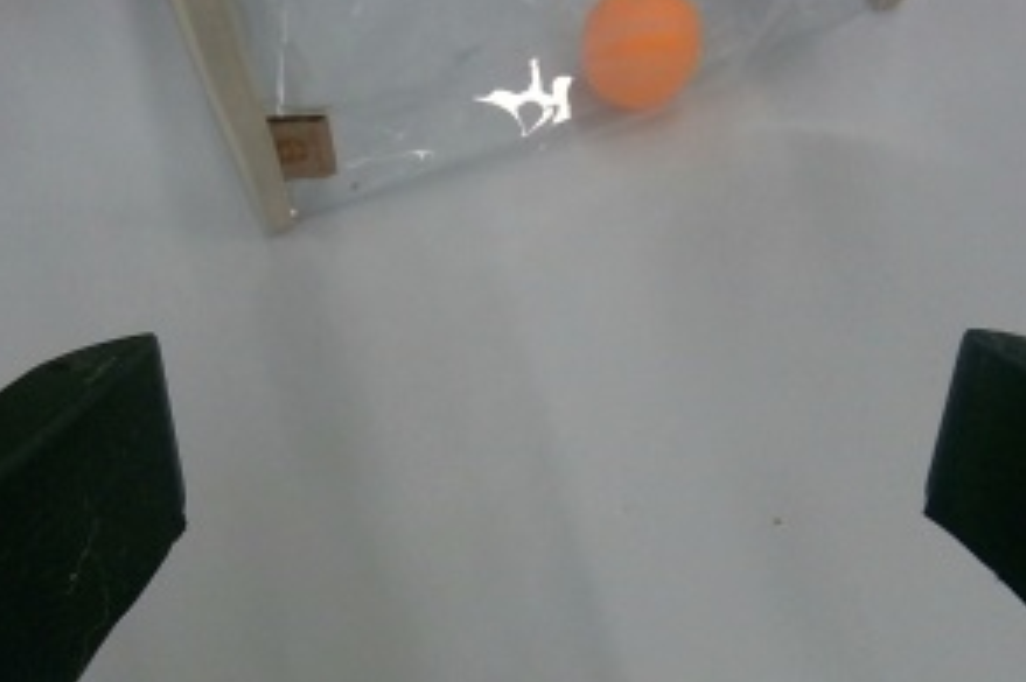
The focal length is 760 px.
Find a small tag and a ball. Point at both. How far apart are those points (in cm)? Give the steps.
Small tag: at (295, 145), depth: about 23.2 cm
Ball: at (642, 43), depth: about 26.2 cm
Offset in the image plane: about 12.0 cm
Depth offset = 26.2 - 23.2 = 3.0 cm
Distance = sqrt(offset in the image plane^2 + depth offset^2) = sqrt(12.0^2 + 3.0^2) = 12.4 cm
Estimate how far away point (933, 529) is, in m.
0.258
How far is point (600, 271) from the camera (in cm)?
27.3
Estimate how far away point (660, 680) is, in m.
0.252
